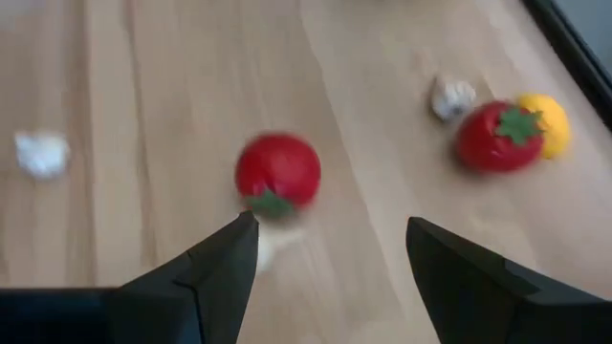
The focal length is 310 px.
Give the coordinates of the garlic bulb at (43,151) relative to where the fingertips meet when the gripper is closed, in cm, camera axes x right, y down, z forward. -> (-23.4, -3.8, 15.0)
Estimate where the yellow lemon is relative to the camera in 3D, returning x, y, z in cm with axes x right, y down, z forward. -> (22.5, -6.9, 29.9)
